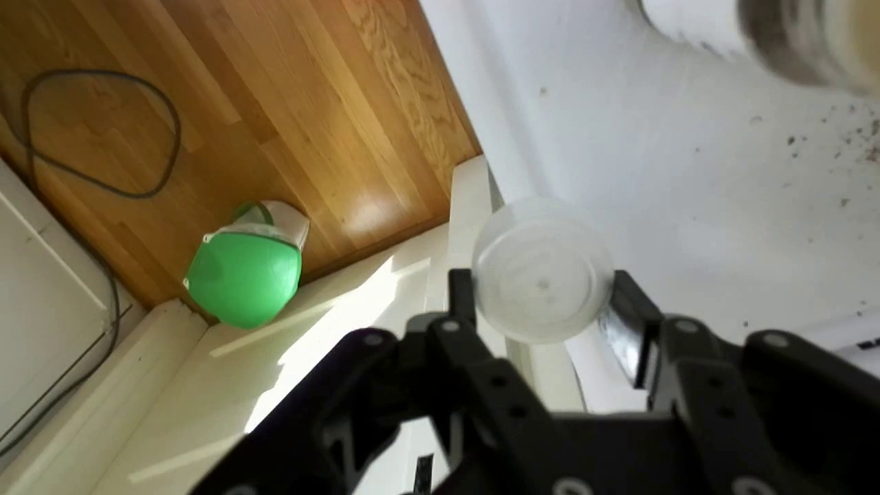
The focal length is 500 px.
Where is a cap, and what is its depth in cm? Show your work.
Location: (542, 275)
Endpoints: (534, 197), (551, 342)
Size in pixels = sqrt((551 - 534)^2 + (342 - 197)^2) = 146 px
True size ≈ 4.7 cm
Depth = focal length * true size / size in pixels = 500 * 4.7 / 146 = 16.1 cm
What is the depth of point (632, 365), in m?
0.140
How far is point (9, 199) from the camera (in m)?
1.343
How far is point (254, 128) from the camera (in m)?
1.217
